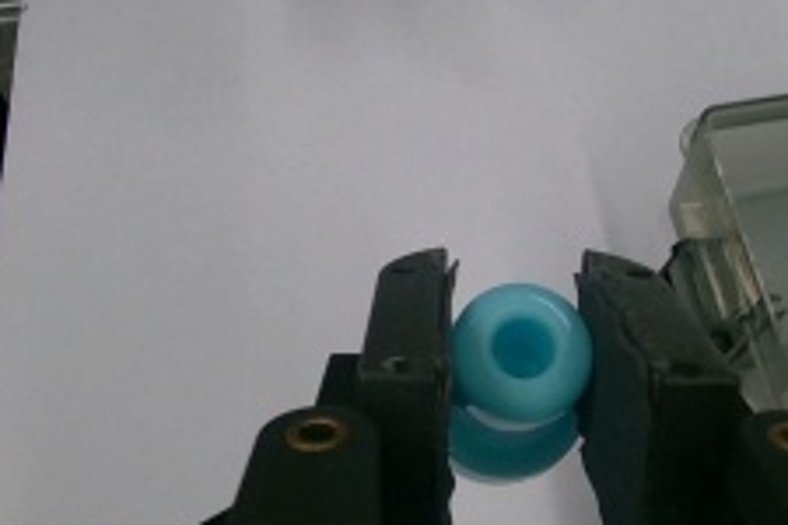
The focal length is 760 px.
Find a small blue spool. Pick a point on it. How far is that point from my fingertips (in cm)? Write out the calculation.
Where the fingertips would meet: pixel (496, 299), depth: about 11.2 cm
Small blue spool: pixel (523, 344), depth: about 7.9 cm
Ahead = object depth - fingertip depth = 7.9 - 11.2 = -3.3 cm
Right of the fingertips: about 0.0 cm
Down from the fingertips: about 0.3 cm
Straight-line distance = sqrt(ahead^2 + right^2 + down^2) = sqrt((-3.3)^2 + 0.0^2 + 0.3^2) = 3.3 cm
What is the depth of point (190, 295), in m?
0.210
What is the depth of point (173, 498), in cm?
18.7
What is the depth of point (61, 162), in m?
0.232
